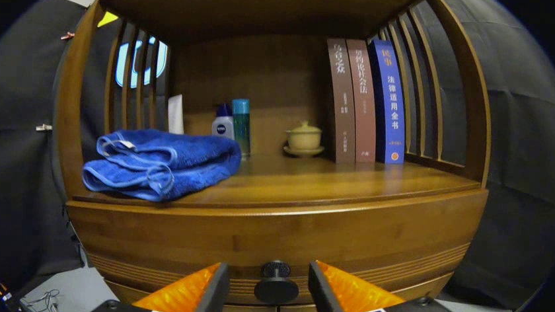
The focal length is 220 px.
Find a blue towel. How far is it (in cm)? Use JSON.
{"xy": [157, 165], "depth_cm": 21.1}
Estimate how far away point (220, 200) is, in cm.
19.3
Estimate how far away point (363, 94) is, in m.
0.33
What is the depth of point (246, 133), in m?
0.44
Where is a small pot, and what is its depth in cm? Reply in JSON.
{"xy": [304, 135], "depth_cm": 41.4}
